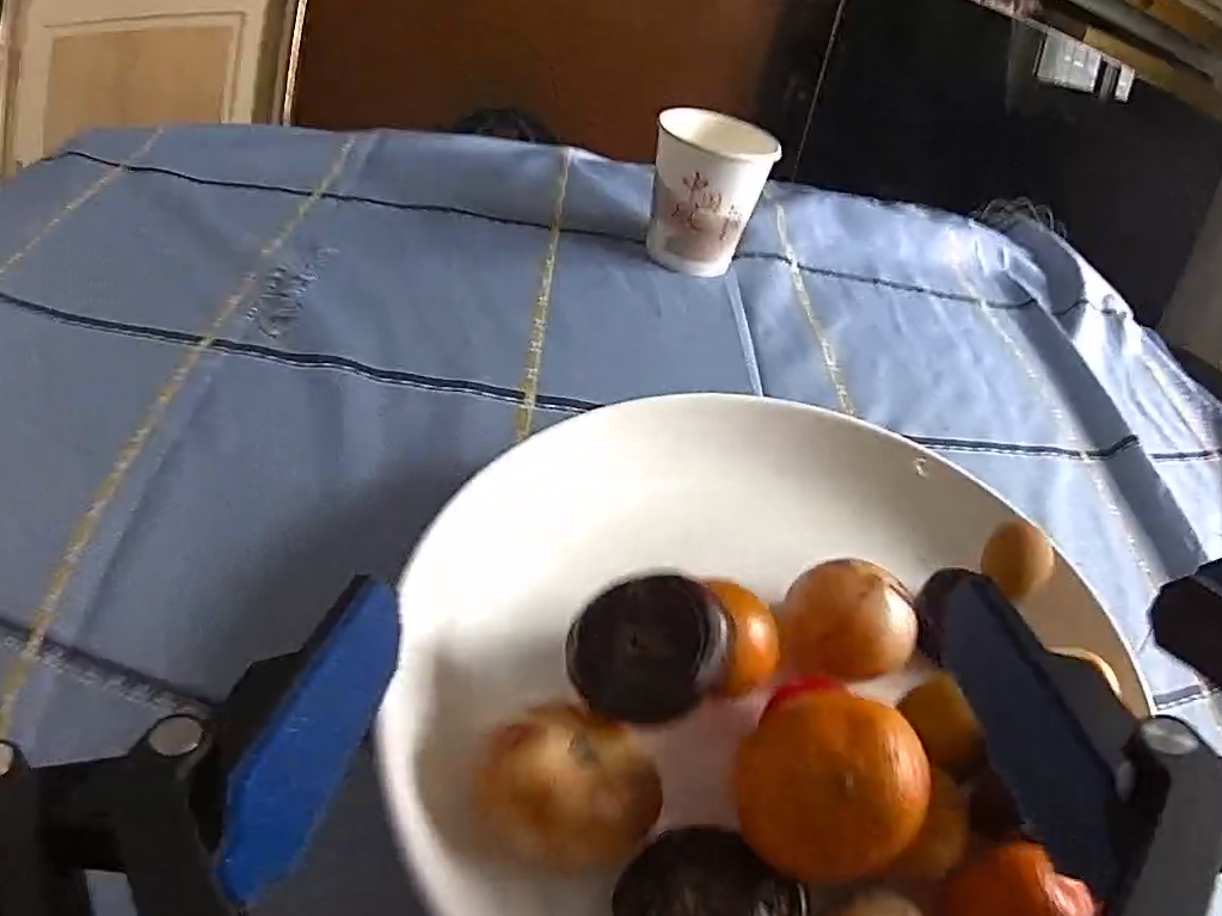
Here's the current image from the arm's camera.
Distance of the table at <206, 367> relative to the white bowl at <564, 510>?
In the real scene, the white bowl at <564, 510> and the table at <206, 367> are separated by 7.1 in, point to point.

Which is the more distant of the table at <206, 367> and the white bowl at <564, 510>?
Checking the table at <206, 367> against the white bowl at <564, 510>, the farther from the camera turns out to be the table.

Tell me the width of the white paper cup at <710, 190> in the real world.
To fit around the white paper cup at <710, 190>, the fingers should spread 2.4 in.

